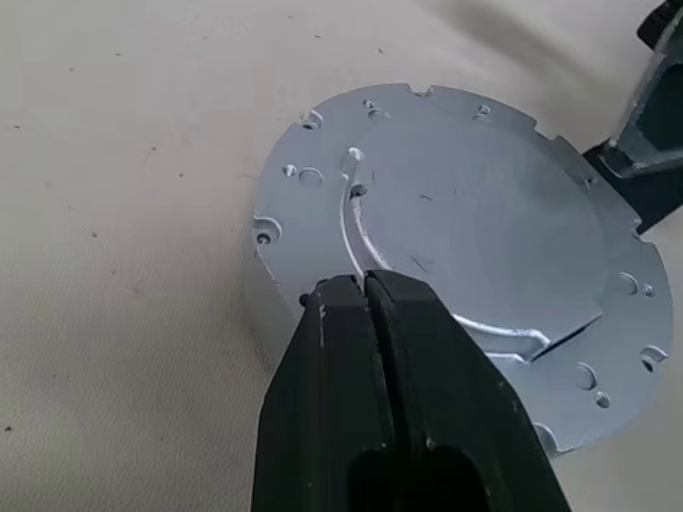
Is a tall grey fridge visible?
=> No.
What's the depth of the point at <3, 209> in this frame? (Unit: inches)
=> Maybe 5.2 inches.
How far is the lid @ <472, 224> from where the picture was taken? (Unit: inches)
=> 5.3 inches, roughly.
